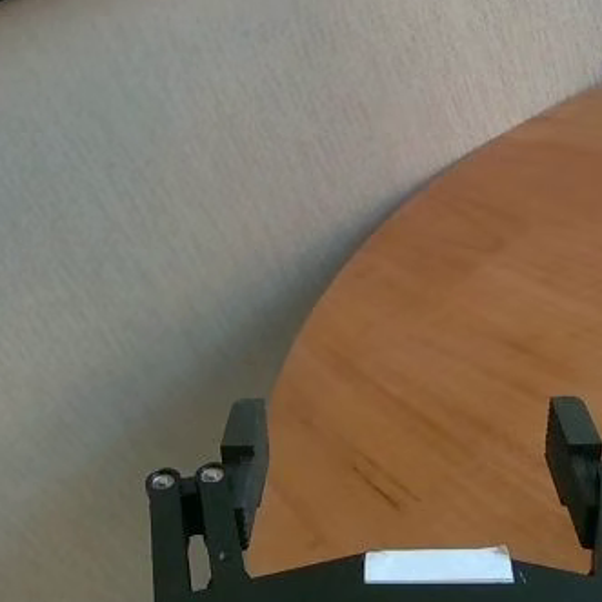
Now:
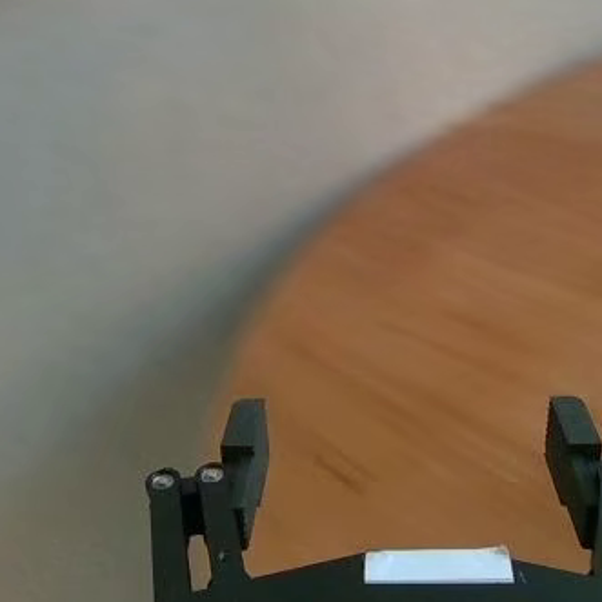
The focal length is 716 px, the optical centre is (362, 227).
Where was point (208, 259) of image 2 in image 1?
[255, 269]
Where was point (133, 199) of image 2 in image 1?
[184, 212]
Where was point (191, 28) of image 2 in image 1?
[241, 48]
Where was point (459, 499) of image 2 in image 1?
[495, 519]
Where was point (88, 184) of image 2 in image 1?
[142, 199]
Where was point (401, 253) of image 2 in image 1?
[442, 269]
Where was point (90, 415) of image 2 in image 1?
[142, 417]
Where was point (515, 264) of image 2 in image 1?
[555, 284]
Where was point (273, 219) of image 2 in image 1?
[318, 231]
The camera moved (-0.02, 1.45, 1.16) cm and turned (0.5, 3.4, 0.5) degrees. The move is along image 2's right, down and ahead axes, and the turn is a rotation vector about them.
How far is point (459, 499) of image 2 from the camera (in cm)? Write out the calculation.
In image 1: (495, 519)
Lens distortion: small
With the camera's turn undone = (495, 519) rotated by (-0.5, -3.4, -0.5) degrees = (454, 523)
Parallax in y = 523 - 499 = 24 px
Pixels from centre = 523 - 227 = 296 px
Depth = (focal length · move down - pixels from centre · move ahead) / parallax = (716 · 1.45 - 296 · 1.16) / 24 = (1038.2 - 343.36) / 24 = 694.84 / 24 = 29.0 cm
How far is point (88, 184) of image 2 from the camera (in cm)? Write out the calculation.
In image 1: (142, 199)
Lens distortion: small
With the camera's turn undone = (142, 199) rotated by (-0.5, -3.4, -0.5) degrees = (94, 207)
Parallax in y = 207 - 184 = 23 px
Pixels from centre = 207 - 227 = -20 px
Depth = (focal length · move down - pixels from centre · move ahead) / parallax = (716 · 1.45 - (-20) · 1.16) / 23 = (1038.2 - (-23.2)) / 23 = 1061.4 / 23 = 46.1 cm
